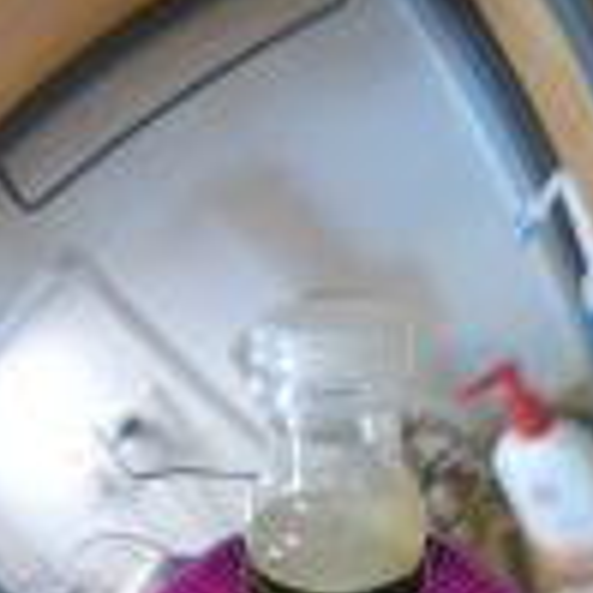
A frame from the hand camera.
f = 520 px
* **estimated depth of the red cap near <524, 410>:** 28.3 cm
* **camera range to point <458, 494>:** 47.7 cm
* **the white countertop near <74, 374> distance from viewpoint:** 52.2 cm
